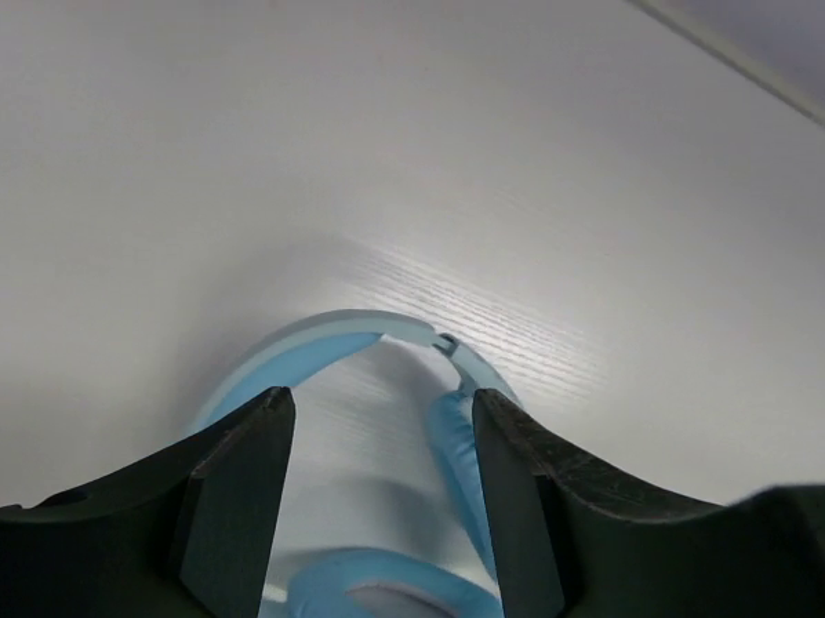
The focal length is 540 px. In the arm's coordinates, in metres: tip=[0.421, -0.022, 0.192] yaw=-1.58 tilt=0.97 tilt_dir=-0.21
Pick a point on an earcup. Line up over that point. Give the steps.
Earcup: pixel (329, 580)
Going straight down, the gripper lands at: (310, 382)
Gap right in the image ≈ 0.008 m
Gap up in the image ≈ -0.110 m
Image right, in the arm's axes = (cos(yaw), sin(yaw)) = (cos(-1.58), sin(-1.58)) = (-0.009, -1.000)
Image up, in the arm's axes = (-sin(yaw), cos(yaw)) = (1.000, -0.009)
Move = gap right × image right + gap up × image up = 0.008 × (-0.009, -1.000) + (-0.110) × (1.000, -0.009) = (-0.110, -0.007) m
Target = tip + move = (0.421, -0.022) + (-0.110, -0.007) = (0.311, -0.029) m
Distance to move = √((-0.110)² + (-0.007)²) = 0.110 m
Lined up before the move (within 0.02 m)? 0.110 ≥ 0.02, so no
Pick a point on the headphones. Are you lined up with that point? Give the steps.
Headphones: pixel (279, 364)
Going straight down, the gripper lands at: (310, 382)
Gap right in the image ≈ -0.018 m
Gap up in the image ≈ 0.011 m
Image right, in the arm's axes = (cos(yaw), sin(yaw)) = (cos(-1.58), sin(-1.58)) = (-0.009, -1.000)
Image up, in the arm's axes = (-sin(yaw), cos(yaw)) = (1.000, -0.009)
Move = gap right × image right + gap up × image up = -0.018 × (-0.009, -1.000) + 0.011 × (1.000, -0.009) = (0.011, 0.018) m
Target = tip + move = (0.421, -0.022) + (0.011, 0.018) = (0.432, -0.004) m
Distance to move = √(0.011² + 0.018²) = 0.021 m
Lined up (within 0.02 m)? 0.021 ≥ 0.02, so no
